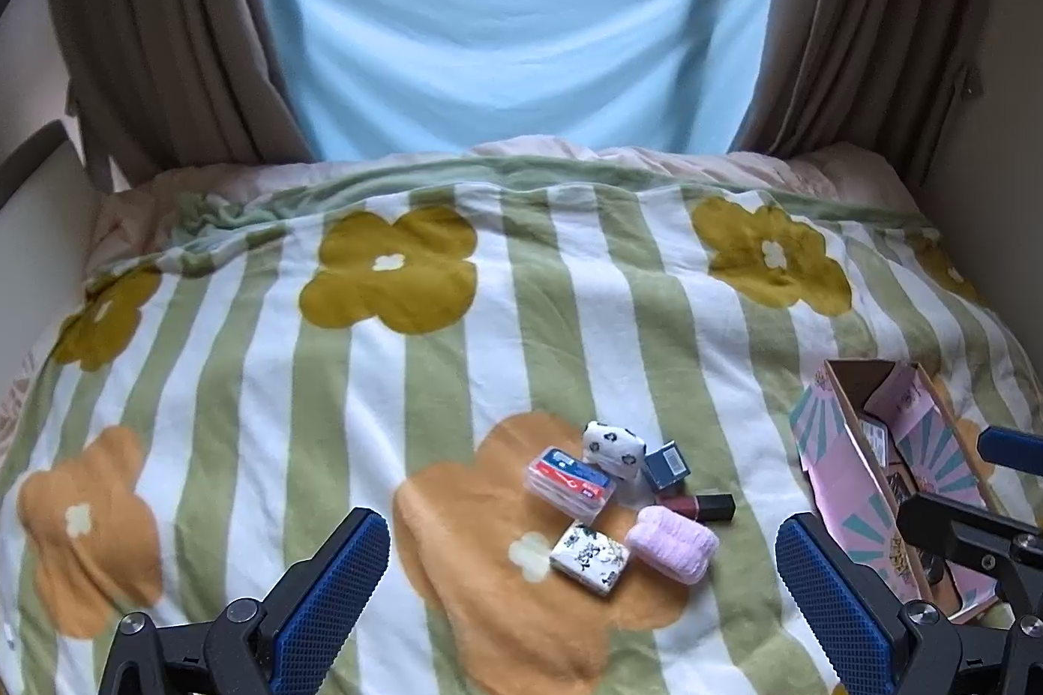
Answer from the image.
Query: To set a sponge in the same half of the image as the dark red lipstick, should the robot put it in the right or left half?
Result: right
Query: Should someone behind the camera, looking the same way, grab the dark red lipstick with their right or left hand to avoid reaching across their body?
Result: right
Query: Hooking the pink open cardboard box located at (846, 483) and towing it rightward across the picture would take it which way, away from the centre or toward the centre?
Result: away from the centre
